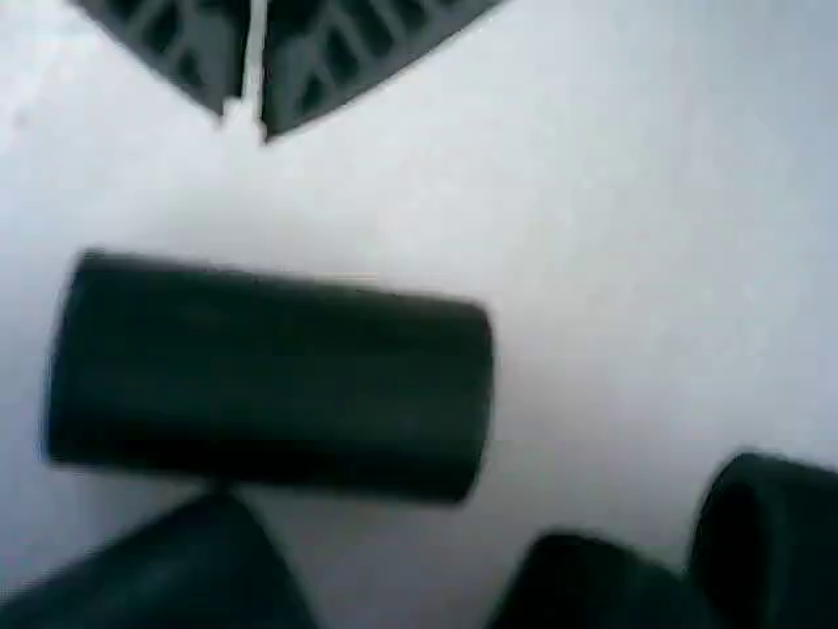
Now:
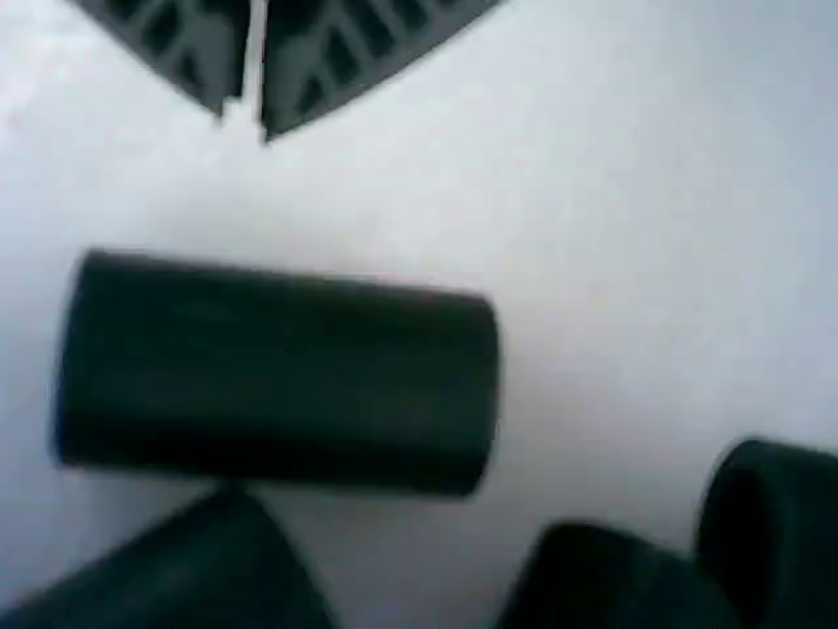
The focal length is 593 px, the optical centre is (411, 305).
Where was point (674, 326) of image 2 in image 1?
[671, 336]
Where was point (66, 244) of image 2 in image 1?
[66, 240]
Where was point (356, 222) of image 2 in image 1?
[355, 224]
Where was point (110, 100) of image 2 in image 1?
[114, 98]
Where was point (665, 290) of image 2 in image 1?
[662, 299]
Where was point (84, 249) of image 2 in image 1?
[81, 250]
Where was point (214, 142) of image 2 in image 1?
[215, 142]
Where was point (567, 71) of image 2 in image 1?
[567, 79]
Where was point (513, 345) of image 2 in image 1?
[509, 351]
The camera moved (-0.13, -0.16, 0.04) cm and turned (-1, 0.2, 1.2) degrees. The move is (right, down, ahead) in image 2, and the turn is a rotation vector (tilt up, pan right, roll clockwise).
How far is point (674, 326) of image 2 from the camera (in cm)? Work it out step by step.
Same point in image 1: (671, 336)
Lens distortion: small
With the camera's turn undone = (671, 336) rotated by (1, -0.2, -1.2) degrees = (669, 320)
Shift in y = 320 − 326 = -6 px, too small to triangulate
Depth ≈ 15.9 cm
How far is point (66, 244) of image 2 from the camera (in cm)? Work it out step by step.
Same point in image 1: (66, 240)
Lens distortion: small
With the camera's turn undone = (66, 240) rotated by (1, -0.2, -1.2) degrees = (61, 237)
Shift in y = 237 − 244 = -7 px, too small to triangulate
Depth ≈ 15.5 cm
